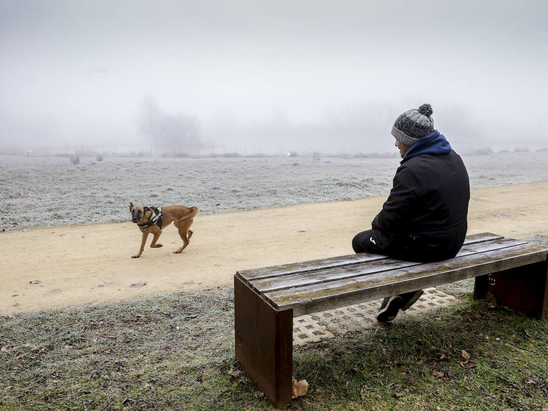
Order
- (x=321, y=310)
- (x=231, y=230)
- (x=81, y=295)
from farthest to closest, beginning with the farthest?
(x=231, y=230) → (x=81, y=295) → (x=321, y=310)

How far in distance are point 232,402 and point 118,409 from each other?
0.81 m

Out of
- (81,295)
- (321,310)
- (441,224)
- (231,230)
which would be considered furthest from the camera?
(231,230)

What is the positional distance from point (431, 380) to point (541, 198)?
42.0ft

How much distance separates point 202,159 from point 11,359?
25.9 meters

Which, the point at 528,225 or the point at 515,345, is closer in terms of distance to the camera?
the point at 515,345

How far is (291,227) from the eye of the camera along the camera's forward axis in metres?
9.19

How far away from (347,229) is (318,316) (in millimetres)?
5017

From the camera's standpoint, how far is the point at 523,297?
405 centimetres

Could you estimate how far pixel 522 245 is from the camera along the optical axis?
13.5 feet

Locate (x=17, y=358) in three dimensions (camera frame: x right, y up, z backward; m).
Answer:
(-2.25, -1.34, -3.39)

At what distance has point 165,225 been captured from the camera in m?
6.74

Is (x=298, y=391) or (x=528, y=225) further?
(x=528, y=225)

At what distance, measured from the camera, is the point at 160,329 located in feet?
13.0

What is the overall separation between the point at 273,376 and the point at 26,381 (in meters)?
1.99

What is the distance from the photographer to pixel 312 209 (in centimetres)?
1158

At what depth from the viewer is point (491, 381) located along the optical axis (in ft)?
9.90

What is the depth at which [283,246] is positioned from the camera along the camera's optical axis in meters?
7.48

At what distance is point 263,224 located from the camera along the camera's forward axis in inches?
373

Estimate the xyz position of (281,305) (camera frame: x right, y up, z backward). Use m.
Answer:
(0.05, -0.67, -2.57)

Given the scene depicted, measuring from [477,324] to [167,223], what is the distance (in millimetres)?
4913

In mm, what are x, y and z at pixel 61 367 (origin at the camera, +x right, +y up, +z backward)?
(-1789, -1361, -3251)

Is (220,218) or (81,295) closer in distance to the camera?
(81,295)
